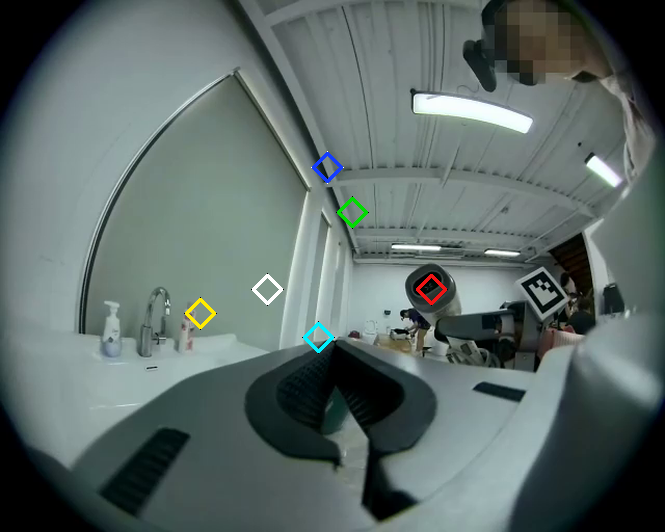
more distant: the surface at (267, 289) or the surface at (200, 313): surface at (267, 289)
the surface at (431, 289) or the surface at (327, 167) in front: surface at (431, 289)
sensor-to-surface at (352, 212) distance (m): 2.8
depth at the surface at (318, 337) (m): 2.3
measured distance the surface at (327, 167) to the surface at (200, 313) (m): 1.9
